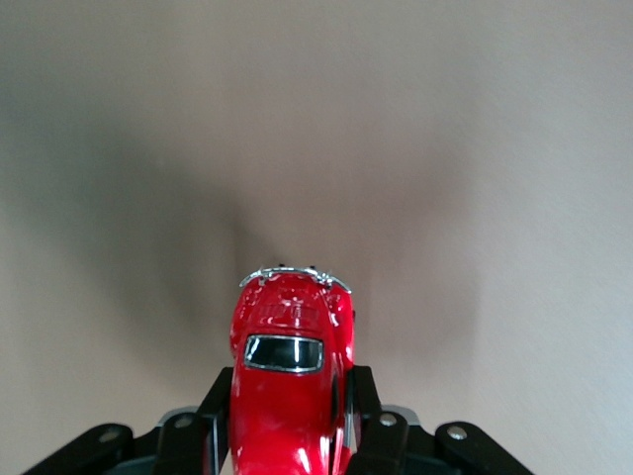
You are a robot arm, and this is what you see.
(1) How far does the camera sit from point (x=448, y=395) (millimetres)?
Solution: 167 millimetres
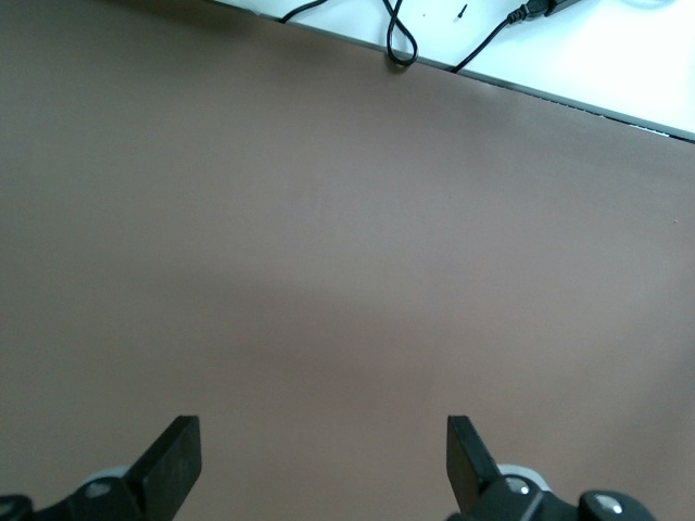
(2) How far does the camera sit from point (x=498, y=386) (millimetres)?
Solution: 558 millimetres
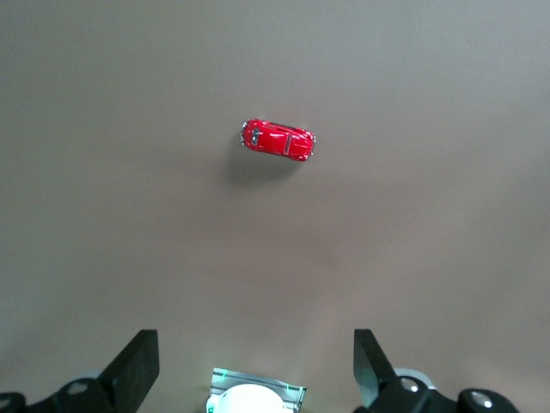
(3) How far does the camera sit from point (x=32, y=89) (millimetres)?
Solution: 519 millimetres
